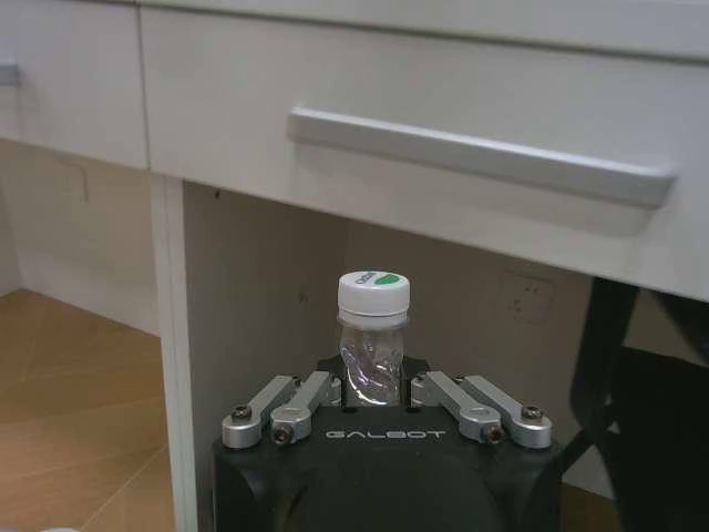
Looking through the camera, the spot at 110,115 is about 34.6 cm away.
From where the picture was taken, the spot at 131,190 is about 101.3 cm away.
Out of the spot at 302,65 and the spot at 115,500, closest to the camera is the spot at 302,65.
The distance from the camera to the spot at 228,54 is 29.1 cm.
